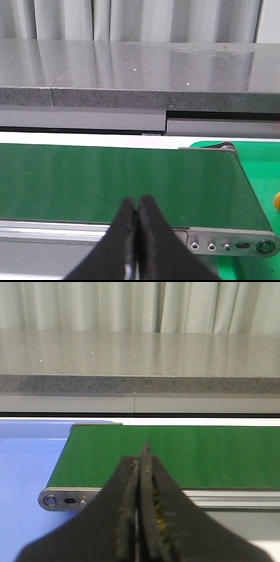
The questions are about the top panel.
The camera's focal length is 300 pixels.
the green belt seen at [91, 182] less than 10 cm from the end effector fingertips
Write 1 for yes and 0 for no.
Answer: 0
